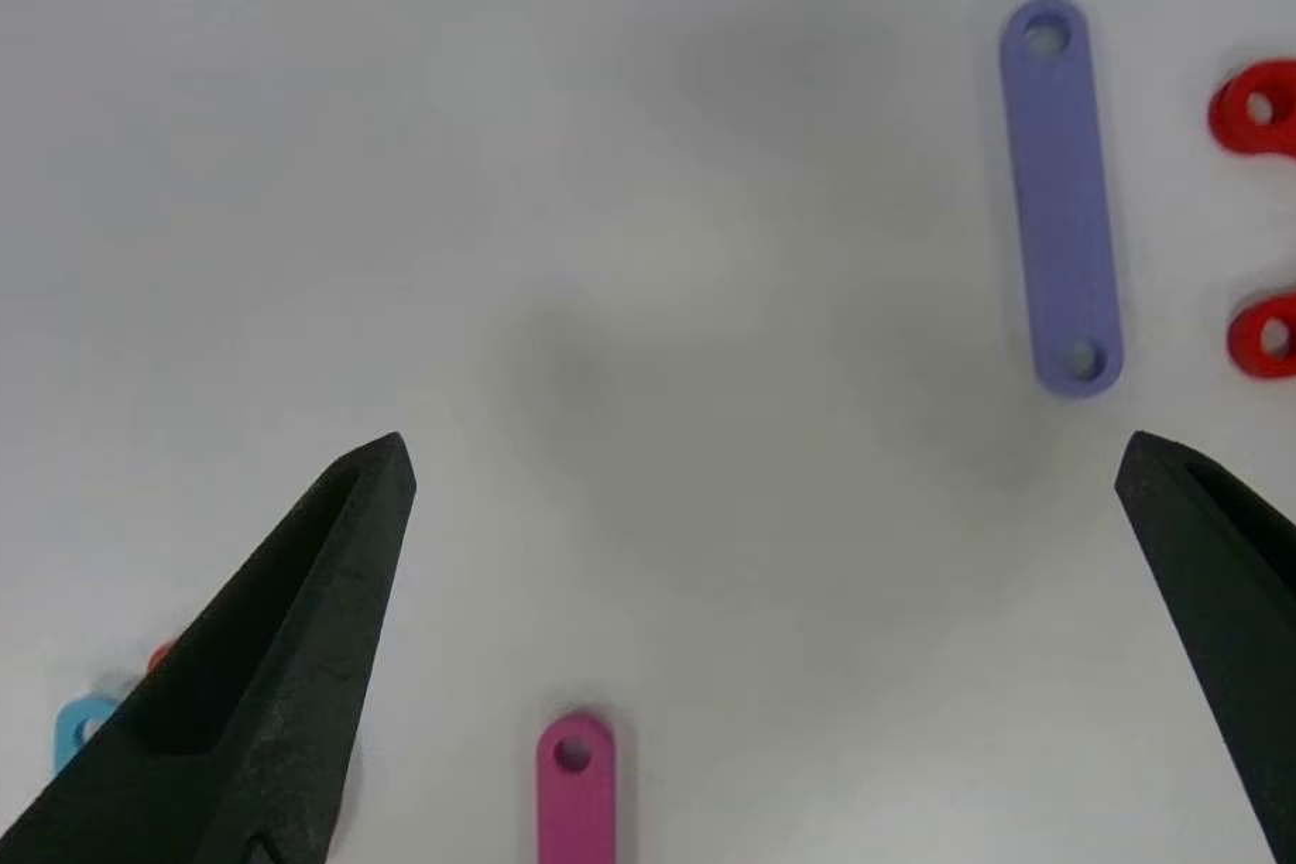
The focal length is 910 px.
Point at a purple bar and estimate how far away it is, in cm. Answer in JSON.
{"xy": [1059, 196], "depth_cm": 20.2}
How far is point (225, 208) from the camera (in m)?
0.230
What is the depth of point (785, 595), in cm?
21.8
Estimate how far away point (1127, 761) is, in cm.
21.1
